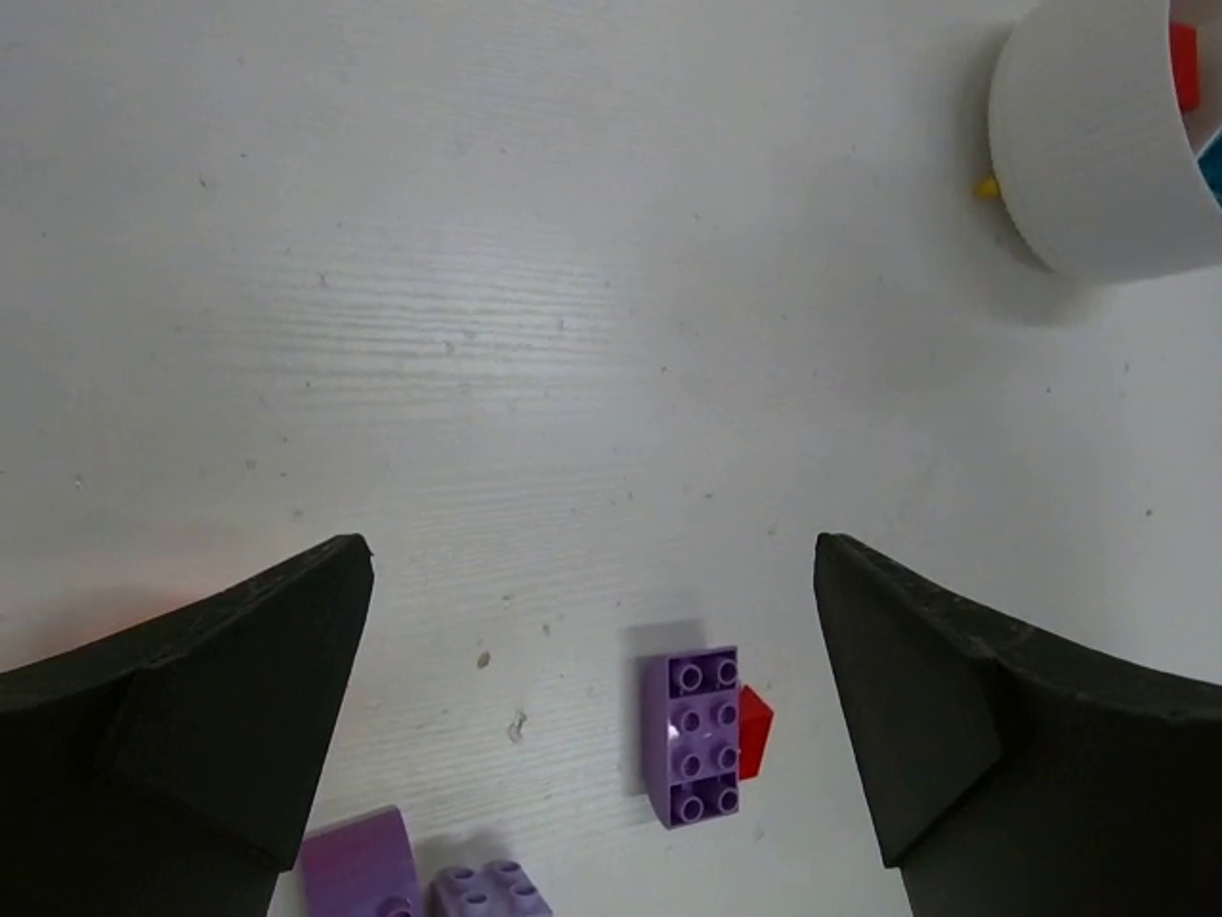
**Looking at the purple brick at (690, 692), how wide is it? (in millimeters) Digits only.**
36

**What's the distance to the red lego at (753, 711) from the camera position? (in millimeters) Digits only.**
287

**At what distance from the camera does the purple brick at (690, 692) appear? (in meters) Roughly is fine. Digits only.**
0.27

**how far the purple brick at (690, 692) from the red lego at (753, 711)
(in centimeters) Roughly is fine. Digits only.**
3

